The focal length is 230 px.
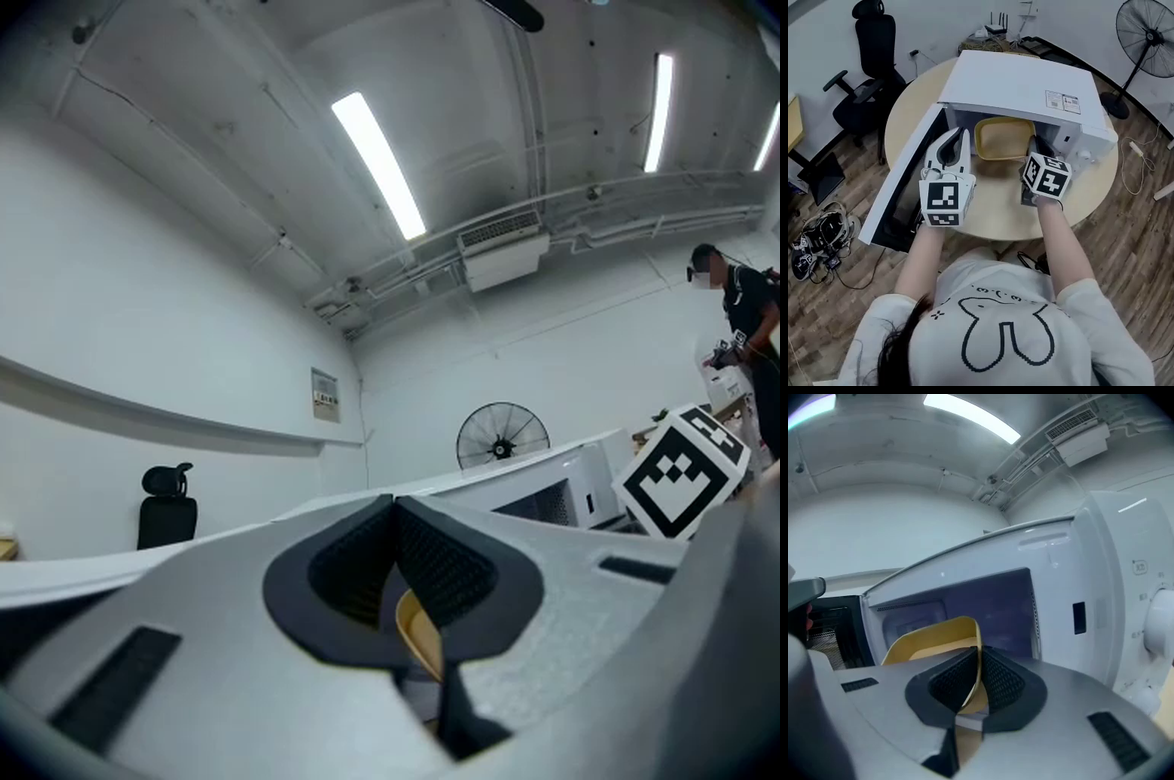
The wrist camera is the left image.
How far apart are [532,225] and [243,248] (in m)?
2.976

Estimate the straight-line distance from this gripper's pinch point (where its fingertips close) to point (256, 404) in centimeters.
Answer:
191.9

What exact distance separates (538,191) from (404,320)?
7.880 feet

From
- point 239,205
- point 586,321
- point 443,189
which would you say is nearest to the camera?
point 239,205

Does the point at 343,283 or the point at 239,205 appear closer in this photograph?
the point at 239,205

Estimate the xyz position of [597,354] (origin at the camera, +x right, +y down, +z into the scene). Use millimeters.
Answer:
(2390, -404, 2064)

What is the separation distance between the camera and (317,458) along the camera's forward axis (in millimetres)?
2369

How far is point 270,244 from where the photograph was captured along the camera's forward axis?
5.918 ft

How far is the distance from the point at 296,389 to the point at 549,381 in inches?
107.65

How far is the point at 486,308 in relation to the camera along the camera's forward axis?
2.790 m

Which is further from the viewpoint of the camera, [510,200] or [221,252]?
[510,200]

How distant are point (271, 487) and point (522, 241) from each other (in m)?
3.489

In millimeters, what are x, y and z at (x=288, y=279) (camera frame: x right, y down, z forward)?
(-1161, -1257, 2343)

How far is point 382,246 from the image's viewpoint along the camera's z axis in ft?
7.923

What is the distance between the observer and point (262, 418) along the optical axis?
5.621 ft

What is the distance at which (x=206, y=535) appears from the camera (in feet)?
3.651

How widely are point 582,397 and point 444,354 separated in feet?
5.693

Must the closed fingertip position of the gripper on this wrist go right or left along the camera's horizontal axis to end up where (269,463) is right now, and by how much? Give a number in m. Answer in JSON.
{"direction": "left", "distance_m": 1.052}

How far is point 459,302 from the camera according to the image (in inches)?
117.22

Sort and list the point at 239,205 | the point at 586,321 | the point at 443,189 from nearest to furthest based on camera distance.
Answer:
1. the point at 239,205
2. the point at 443,189
3. the point at 586,321

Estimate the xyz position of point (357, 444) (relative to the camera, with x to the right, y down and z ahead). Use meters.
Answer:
(-0.429, 0.708, 2.933)

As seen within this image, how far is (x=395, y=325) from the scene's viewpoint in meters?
3.339

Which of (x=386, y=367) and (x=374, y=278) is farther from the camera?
(x=386, y=367)

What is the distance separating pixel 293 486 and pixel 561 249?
438.1 centimetres

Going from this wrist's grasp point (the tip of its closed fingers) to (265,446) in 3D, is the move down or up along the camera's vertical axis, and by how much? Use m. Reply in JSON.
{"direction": "down", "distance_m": 0.445}

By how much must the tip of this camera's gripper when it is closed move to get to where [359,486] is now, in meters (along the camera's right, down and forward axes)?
(-0.386, 1.168, 2.636)

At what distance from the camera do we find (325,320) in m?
3.008
